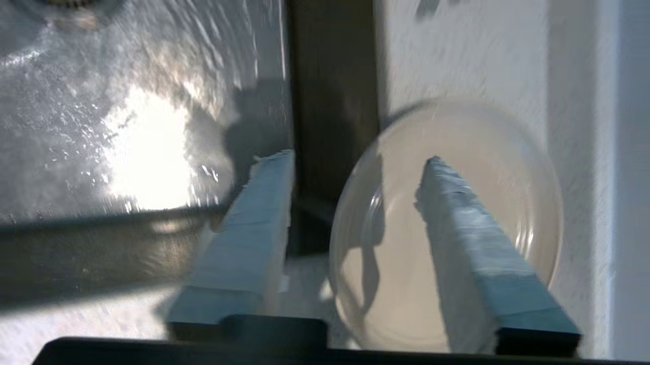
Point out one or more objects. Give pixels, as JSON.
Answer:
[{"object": "counter", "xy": [483, 61]}, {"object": "cream-white plate", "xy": [391, 274]}]

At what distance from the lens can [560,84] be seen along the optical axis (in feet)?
0.910

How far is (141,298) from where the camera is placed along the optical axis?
0.650 ft

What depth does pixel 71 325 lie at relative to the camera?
0.609ft

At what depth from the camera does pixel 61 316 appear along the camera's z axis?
0.602 feet

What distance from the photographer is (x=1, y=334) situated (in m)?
0.174
